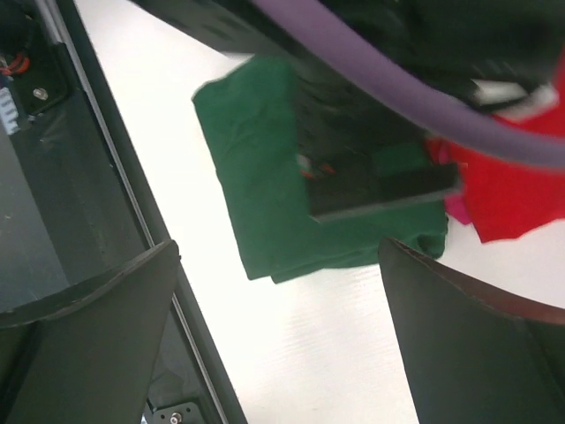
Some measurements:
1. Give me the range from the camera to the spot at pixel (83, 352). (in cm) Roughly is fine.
About 8 centimetres.
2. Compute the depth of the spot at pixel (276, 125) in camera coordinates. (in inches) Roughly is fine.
I'd estimate 13 inches.
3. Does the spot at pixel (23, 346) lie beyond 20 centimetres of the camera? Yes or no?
no
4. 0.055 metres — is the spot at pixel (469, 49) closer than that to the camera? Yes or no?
no
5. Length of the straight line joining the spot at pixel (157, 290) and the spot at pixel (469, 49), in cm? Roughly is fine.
Somewhere around 14 centimetres.
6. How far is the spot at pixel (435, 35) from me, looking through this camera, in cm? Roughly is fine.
Its depth is about 12 centimetres.
